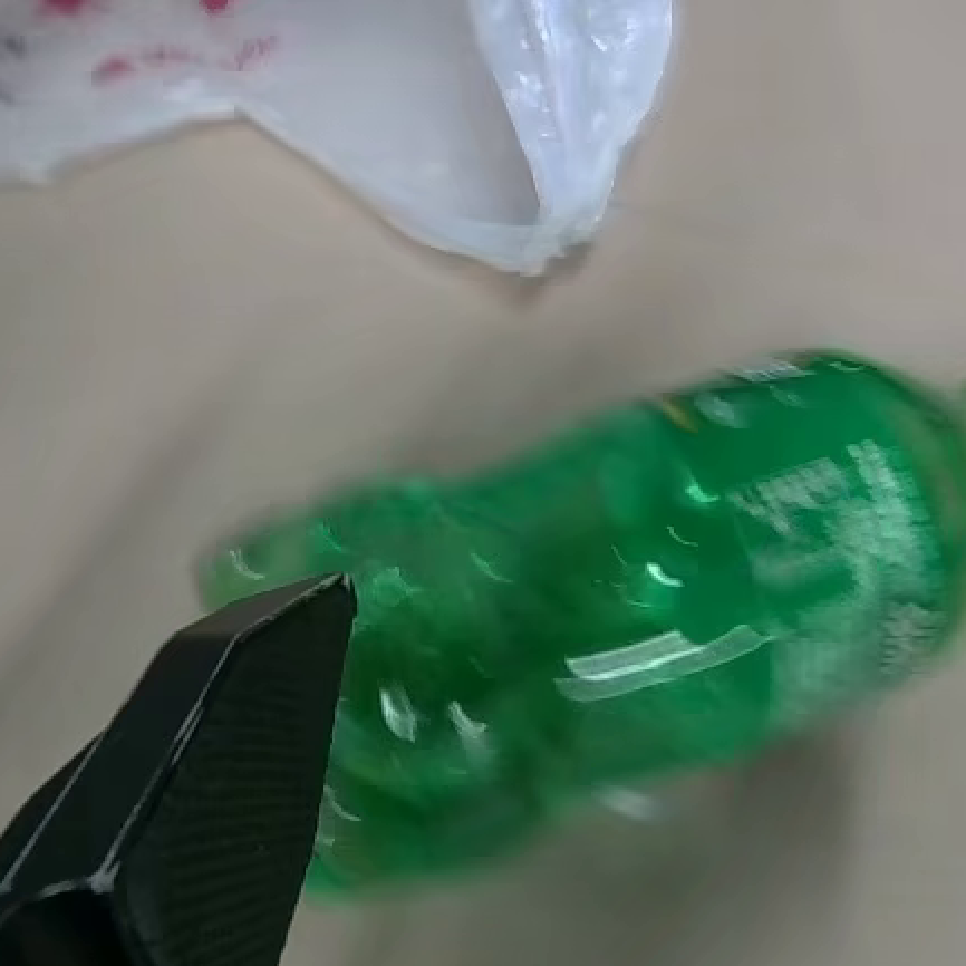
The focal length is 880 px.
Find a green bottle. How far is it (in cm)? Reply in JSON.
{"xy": [639, 605], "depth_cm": 12.1}
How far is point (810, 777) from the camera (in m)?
0.146
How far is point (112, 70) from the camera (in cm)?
24.2
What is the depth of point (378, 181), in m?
0.224
